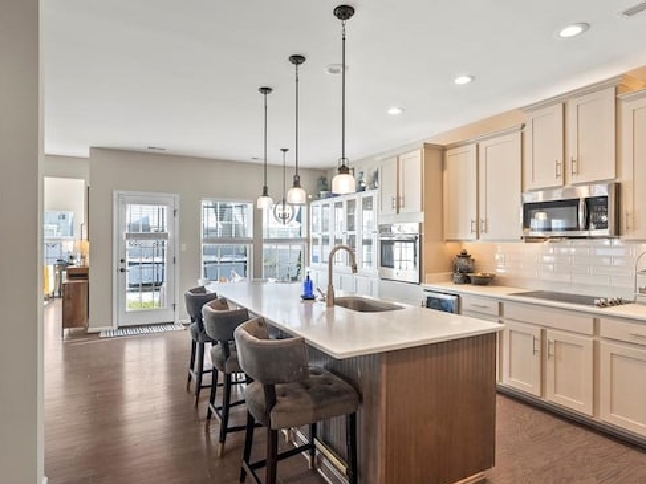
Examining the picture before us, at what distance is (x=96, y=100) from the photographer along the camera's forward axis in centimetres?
384

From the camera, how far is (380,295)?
5.11 m

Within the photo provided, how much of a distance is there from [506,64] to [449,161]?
1.53 metres

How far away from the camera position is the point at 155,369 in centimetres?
420

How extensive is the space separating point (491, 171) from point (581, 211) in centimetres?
101

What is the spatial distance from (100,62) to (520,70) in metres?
3.24

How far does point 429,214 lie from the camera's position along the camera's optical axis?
4.47 meters

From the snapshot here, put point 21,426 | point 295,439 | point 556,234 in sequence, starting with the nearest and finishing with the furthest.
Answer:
point 21,426 → point 295,439 → point 556,234

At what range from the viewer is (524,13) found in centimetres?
235

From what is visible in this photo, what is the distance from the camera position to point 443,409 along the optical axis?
2068 millimetres

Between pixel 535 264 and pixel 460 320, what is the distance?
6.66 feet

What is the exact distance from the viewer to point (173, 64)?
3.06 metres

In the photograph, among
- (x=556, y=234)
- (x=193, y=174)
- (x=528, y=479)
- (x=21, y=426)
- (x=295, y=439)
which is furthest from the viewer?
(x=193, y=174)

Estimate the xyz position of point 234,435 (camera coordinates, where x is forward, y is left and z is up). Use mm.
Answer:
(2806, 620, -1355)

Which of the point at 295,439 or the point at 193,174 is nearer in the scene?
the point at 295,439

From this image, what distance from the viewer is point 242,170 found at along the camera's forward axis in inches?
269

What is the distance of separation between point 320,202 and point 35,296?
504 cm

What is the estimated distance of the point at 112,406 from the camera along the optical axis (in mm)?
3264

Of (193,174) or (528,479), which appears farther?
(193,174)

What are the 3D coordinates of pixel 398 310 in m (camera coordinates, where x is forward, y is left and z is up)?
(2.67, -0.50, -0.46)

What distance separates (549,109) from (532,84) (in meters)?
0.26

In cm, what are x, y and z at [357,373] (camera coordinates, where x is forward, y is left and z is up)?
(210, -18, -69)
